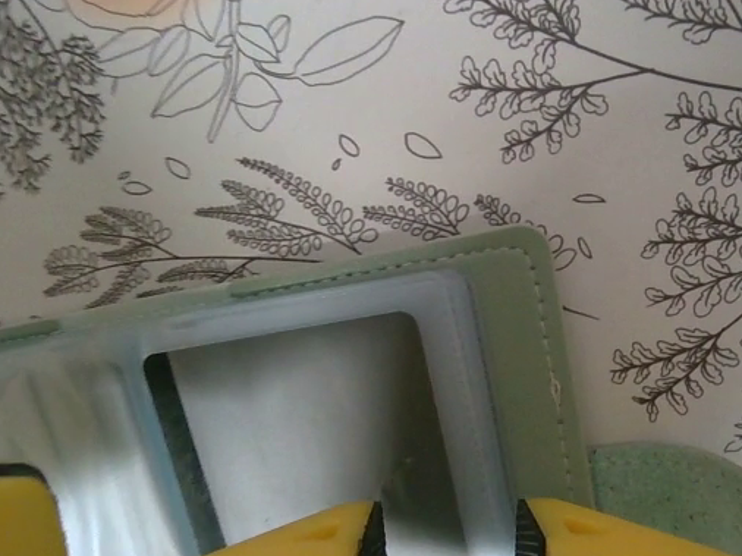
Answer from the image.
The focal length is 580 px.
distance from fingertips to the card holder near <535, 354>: 31 mm.
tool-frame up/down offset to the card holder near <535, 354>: 23 mm up.
